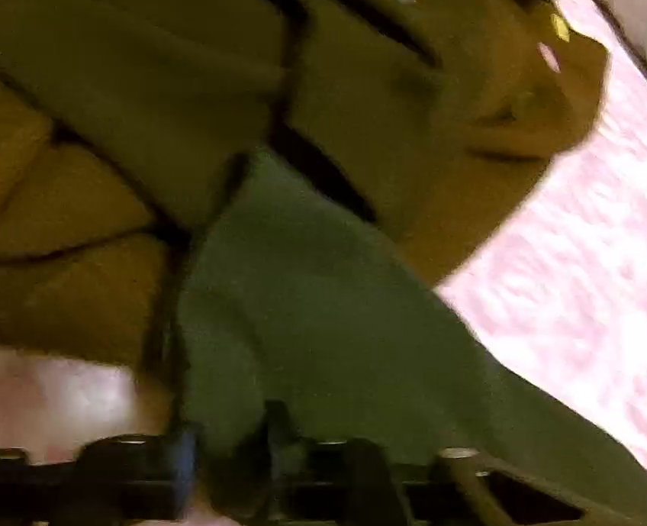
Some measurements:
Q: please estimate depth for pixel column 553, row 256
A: About 255 millimeters.
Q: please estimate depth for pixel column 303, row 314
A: About 161 millimeters.
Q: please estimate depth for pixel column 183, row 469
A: About 88 millimeters.
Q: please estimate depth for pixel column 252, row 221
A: About 161 millimeters.
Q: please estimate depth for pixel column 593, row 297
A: About 254 millimeters.
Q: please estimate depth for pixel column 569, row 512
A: About 75 millimeters.
